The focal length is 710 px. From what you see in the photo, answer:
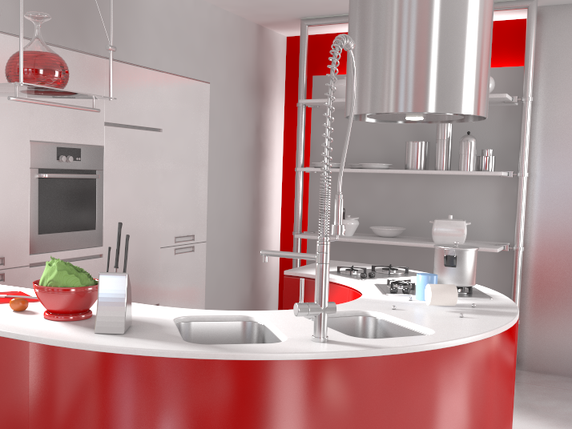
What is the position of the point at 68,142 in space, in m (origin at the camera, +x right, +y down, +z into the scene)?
(-1.20, -0.40, 3.87)

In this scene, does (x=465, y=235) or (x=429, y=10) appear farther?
(x=465, y=235)

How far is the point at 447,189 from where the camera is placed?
5.52m

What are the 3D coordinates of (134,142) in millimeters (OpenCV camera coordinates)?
(-952, -455, 4411)

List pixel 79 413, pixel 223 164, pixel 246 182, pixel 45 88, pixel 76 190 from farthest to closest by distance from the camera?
pixel 246 182
pixel 223 164
pixel 76 190
pixel 45 88
pixel 79 413

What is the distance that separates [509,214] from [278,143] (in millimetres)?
2065

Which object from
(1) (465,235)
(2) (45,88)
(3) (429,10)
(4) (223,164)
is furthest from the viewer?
(4) (223,164)

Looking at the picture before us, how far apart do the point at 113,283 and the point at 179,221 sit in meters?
2.80

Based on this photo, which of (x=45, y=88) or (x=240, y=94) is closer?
(x=45, y=88)

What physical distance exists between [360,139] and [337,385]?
156 inches

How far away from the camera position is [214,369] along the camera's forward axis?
1936mm

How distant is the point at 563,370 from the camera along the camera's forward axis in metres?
5.16

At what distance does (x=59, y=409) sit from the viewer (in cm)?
201

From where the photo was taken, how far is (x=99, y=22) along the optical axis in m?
4.06

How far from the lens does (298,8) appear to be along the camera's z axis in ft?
17.4

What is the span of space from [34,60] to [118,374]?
1073 mm

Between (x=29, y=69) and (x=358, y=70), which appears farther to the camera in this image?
(x=358, y=70)

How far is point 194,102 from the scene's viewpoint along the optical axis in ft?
16.5

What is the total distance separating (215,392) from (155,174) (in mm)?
2880

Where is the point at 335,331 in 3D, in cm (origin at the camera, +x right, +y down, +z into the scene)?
(16, 37, 226)

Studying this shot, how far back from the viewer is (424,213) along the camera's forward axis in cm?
560

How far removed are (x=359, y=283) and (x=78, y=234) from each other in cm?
167

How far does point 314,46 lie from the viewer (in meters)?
6.25
